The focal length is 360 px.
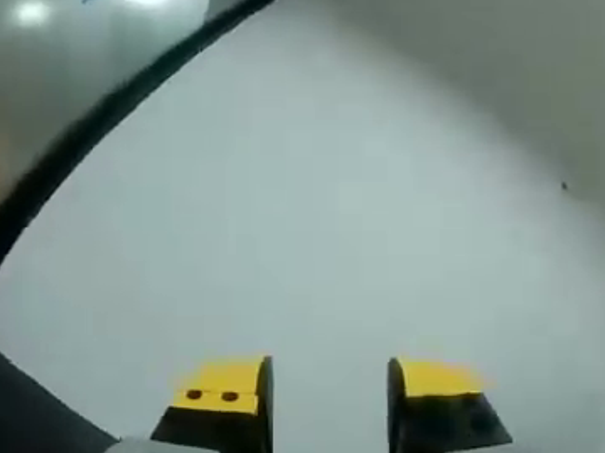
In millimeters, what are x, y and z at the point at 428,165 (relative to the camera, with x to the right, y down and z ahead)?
(416, -198, 1114)

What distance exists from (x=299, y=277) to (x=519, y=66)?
4.180 ft

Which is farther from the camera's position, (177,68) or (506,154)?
(506,154)

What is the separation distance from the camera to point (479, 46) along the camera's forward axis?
3.948ft

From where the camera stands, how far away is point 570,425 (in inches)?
32.90

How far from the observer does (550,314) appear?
3.391 feet

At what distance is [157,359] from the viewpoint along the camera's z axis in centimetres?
59.1

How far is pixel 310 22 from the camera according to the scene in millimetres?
1259

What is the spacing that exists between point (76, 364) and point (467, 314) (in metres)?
0.948

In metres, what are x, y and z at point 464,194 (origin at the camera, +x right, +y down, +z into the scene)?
(0.549, -0.104, 1.125)

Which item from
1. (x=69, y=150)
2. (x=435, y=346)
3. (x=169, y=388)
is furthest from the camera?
(x=435, y=346)

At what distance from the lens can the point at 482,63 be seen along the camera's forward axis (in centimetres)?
125.6

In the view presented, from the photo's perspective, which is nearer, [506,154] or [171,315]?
[171,315]

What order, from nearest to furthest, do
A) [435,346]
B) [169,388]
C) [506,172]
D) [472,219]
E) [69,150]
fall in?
[169,388]
[69,150]
[435,346]
[472,219]
[506,172]

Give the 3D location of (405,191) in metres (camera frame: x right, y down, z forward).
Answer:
(0.302, -0.103, 1.017)

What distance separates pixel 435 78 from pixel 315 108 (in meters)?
0.718

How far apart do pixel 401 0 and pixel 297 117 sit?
0.742m

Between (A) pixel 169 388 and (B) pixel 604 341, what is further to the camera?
(B) pixel 604 341

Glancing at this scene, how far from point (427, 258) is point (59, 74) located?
3.186 ft

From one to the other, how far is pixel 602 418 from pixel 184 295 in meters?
1.582

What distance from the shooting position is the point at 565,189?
1501 millimetres

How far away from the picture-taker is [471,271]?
3.194 ft

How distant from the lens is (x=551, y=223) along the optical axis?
1.298 metres
